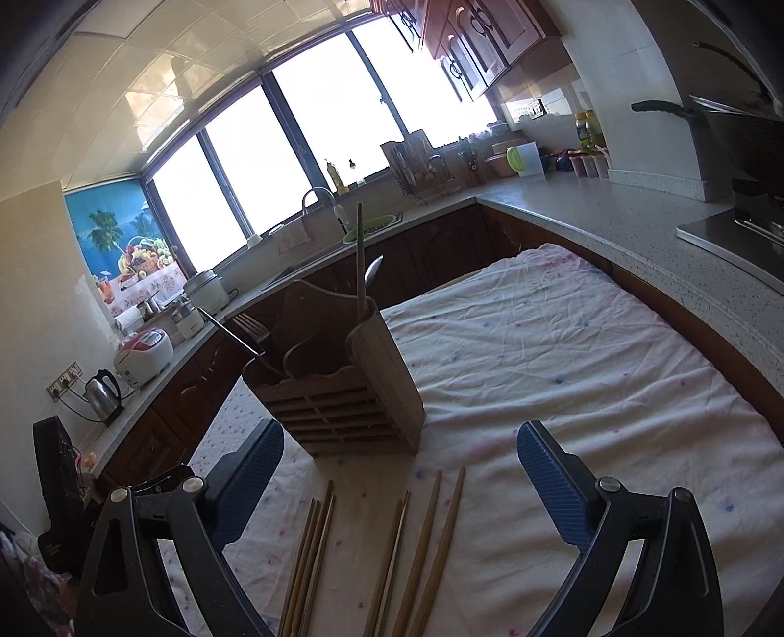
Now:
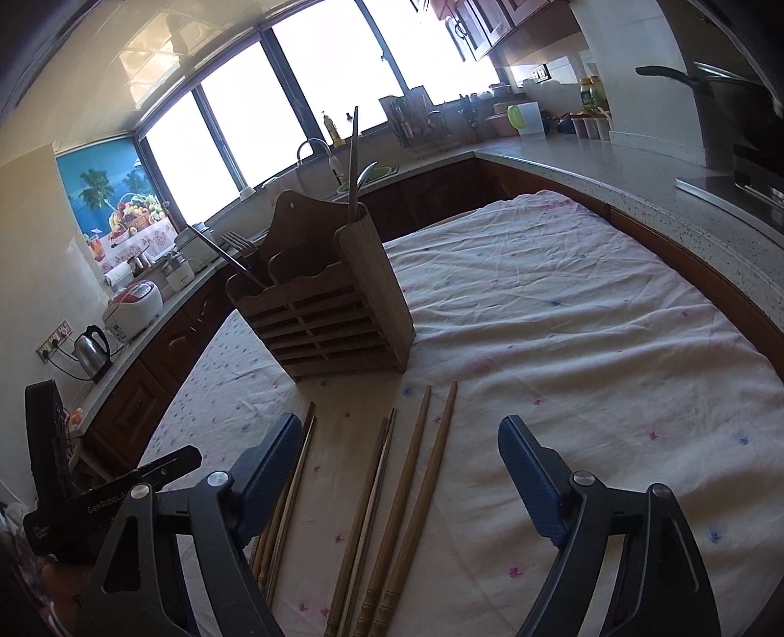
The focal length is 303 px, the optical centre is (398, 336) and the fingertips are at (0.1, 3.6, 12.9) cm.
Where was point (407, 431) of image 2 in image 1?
[420, 513]
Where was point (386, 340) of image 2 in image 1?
[398, 429]
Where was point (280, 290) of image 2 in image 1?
[296, 385]
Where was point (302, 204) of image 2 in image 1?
[311, 296]
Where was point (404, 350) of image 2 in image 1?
[415, 432]
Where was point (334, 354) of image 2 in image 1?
[349, 438]
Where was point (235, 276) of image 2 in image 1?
[251, 363]
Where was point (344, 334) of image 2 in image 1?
[359, 424]
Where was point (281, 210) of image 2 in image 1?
[291, 301]
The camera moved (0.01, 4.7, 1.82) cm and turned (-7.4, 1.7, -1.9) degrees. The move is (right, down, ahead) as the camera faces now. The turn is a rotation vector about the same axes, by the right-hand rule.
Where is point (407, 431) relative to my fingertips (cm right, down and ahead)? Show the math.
In image 1: (420, 513)
Lens distortion: too large to triangulate
Depth by eye ≈ 22.3 cm
Right of the camera ≈ 0.7 cm
Down from the camera ≈ 7.3 cm
From the fingertips = (right, down, depth) − fingertips = (0.7, 7.3, 22.3) − (0.1, 3.6, 12.9) = (0.6, 3.7, 9.4) cm
Between the fingers? no
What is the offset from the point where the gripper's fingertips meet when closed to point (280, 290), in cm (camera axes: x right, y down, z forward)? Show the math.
In image 1: (296, 385)
Lens distortion: too large to triangulate
Depth by eye ≈ 24.6 cm
Right of the camera ≈ -10.2 cm
Down from the camera ≈ -4.0 cm
From the fingertips = (right, down, depth) − fingertips = (-10.2, -4.0, 24.6) − (0.1, 3.6, 12.9) = (-10.3, -7.6, 11.7) cm
Between the fingers? no
